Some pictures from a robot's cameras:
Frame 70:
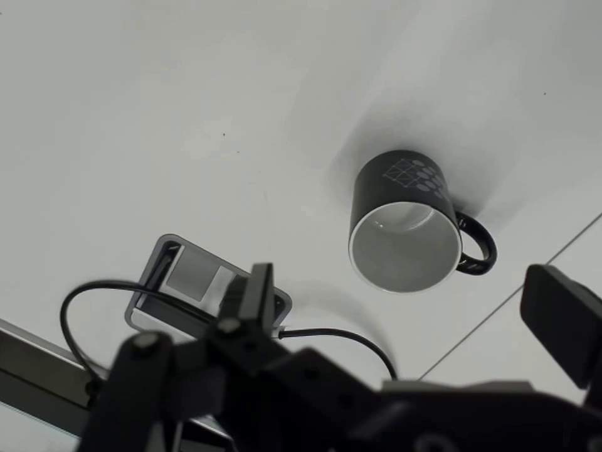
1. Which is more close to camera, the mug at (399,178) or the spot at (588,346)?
the spot at (588,346)
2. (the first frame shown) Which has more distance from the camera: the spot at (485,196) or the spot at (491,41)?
the spot at (485,196)
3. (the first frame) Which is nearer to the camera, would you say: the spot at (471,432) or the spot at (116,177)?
the spot at (471,432)
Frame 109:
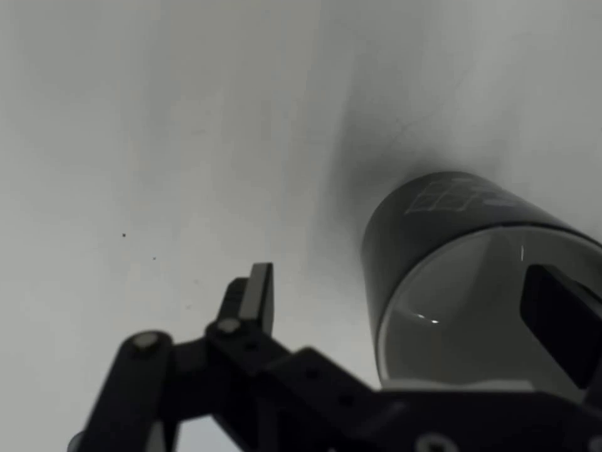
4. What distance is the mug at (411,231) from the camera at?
around 169 mm
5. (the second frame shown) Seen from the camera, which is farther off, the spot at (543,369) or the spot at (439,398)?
the spot at (543,369)
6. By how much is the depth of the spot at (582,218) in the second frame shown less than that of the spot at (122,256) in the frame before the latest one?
290 mm
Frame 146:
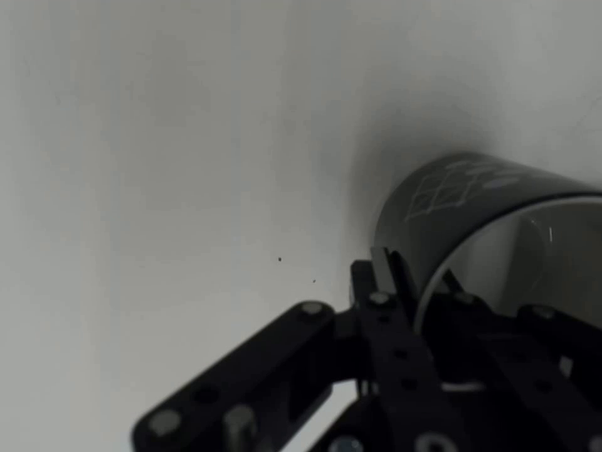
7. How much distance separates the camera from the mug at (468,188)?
around 153 mm
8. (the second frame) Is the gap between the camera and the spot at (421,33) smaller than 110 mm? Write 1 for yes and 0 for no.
0
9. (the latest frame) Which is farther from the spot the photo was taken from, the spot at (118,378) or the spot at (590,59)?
the spot at (118,378)
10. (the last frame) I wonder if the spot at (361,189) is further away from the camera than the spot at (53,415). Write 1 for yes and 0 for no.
0
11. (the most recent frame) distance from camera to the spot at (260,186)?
around 230 mm
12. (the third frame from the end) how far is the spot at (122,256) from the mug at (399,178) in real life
around 328 mm
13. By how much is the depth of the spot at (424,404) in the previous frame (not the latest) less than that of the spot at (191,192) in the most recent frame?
149 mm
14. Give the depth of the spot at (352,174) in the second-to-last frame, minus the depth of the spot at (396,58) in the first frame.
-135 mm
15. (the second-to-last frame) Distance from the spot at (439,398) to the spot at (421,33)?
around 177 mm
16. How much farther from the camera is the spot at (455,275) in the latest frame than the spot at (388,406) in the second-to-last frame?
140 mm
